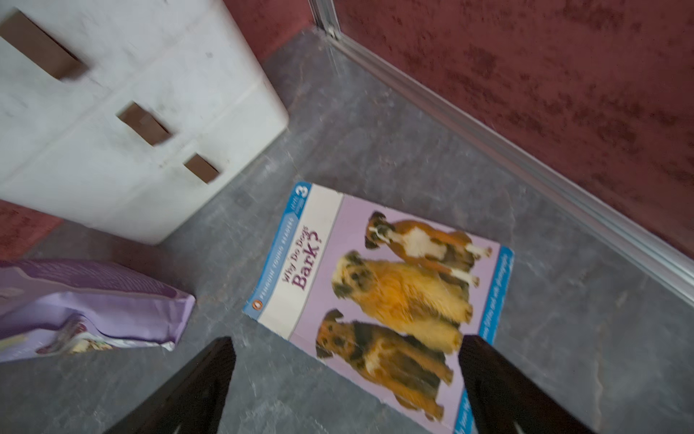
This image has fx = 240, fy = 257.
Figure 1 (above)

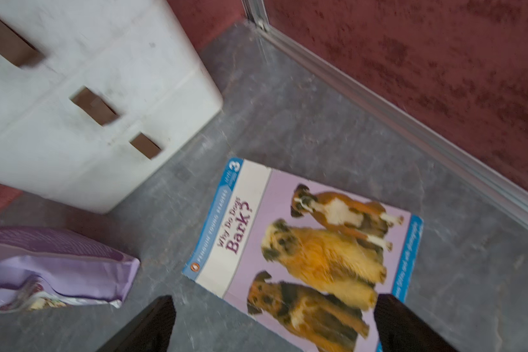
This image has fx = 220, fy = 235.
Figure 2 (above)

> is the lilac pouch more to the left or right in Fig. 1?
Left
